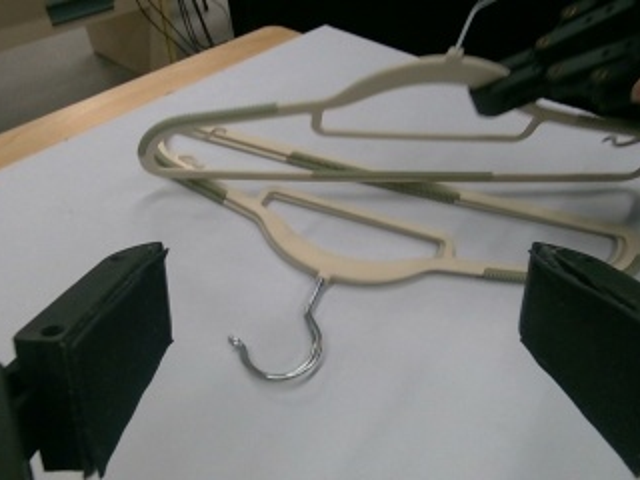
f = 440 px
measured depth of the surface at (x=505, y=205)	0.36 metres
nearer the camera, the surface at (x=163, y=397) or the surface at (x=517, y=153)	The surface at (x=163, y=397)
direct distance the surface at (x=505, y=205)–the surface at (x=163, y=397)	0.29 metres
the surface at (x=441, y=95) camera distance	0.49 metres
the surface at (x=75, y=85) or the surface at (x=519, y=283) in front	The surface at (x=519, y=283)
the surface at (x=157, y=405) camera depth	0.23 metres
